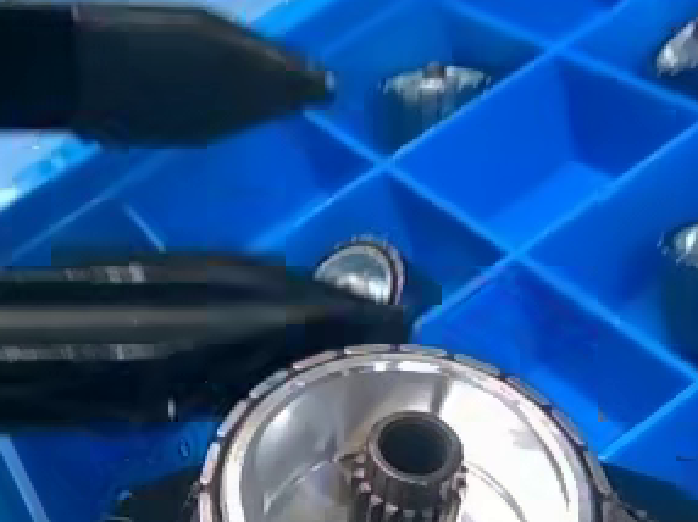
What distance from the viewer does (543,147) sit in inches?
9.89

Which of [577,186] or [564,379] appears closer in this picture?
[564,379]

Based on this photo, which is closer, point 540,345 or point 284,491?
point 284,491

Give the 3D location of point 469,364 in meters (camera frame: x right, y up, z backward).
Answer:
(0.012, -0.010, -0.096)

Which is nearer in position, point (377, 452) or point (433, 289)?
point (377, 452)

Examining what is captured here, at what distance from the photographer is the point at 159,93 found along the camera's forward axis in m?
0.180

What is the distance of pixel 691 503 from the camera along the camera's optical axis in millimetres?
85

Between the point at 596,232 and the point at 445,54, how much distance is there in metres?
0.095

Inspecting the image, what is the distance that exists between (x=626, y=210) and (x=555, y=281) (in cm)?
2.6

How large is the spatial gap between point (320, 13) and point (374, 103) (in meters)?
0.029

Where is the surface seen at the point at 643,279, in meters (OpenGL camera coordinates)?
(0.065, -0.005, -0.221)

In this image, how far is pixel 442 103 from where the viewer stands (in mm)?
258

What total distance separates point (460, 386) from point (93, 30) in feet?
0.360

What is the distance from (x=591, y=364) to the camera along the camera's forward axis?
198 mm

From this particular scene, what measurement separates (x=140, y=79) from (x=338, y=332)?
76 mm

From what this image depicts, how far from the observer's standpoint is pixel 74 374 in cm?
12.1

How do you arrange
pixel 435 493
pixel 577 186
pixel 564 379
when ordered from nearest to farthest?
pixel 435 493 < pixel 564 379 < pixel 577 186

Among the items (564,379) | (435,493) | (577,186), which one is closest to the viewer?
(435,493)

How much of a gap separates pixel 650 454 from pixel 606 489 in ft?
0.281

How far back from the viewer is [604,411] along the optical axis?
201 millimetres

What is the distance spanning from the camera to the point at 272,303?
4.94 inches

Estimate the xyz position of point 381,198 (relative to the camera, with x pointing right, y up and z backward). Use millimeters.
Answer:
(7, 14, -229)

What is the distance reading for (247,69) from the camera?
0.595 ft
